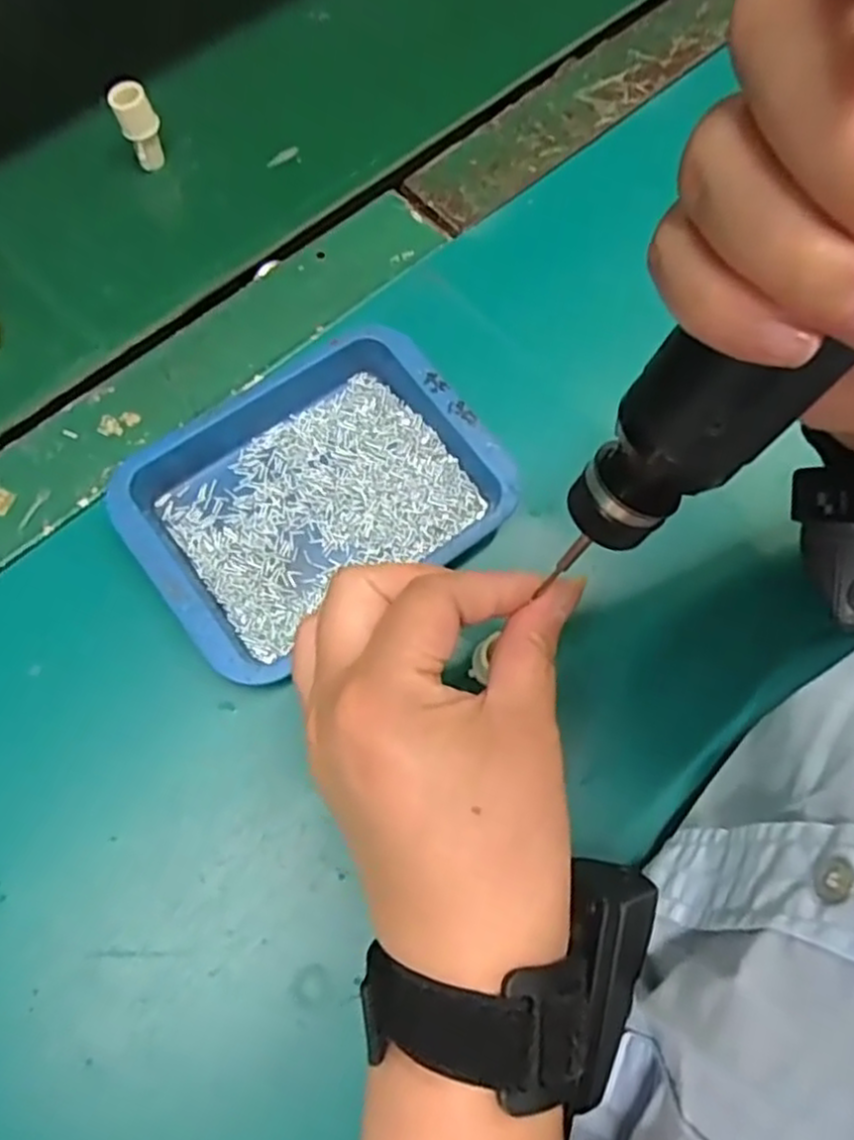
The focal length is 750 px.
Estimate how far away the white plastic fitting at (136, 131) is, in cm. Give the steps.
Edges: (118, 81), (161, 168)
Real size: about 5.2 cm
Size in pixels = sqrt((161 - 118)^2 + (168 - 81)^2) = 97 px
Distance from the camera = focal length * real size / size in pixels = 750 * 5.2 / 97 = 40.2 cm
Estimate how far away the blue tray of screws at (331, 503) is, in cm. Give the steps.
Edges: (165, 602), (459, 396)
Real size: about 16.3 cm
Size in pixels = sqrt((459 - 165)^2 + (602 - 396)^2) = 359 px
Distance from the camera = focal length * real size / size in pixels = 750 * 16.3 / 359 = 34.1 cm
